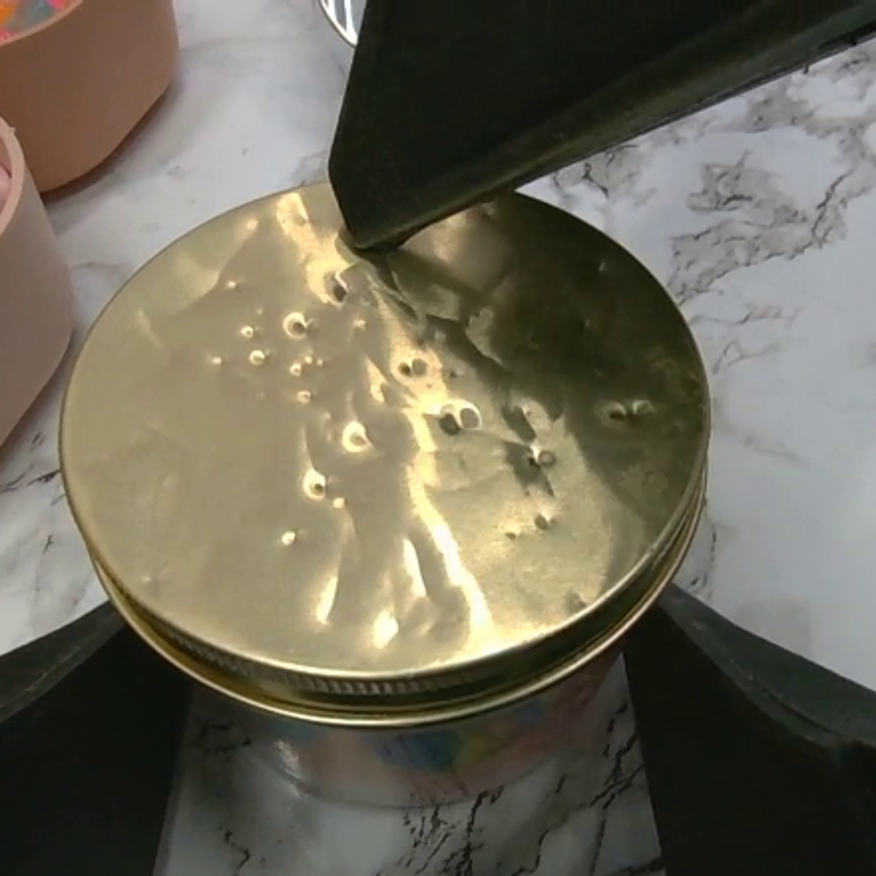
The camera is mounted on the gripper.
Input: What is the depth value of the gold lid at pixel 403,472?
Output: 9.1cm
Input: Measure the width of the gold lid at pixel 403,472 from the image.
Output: 7.7cm
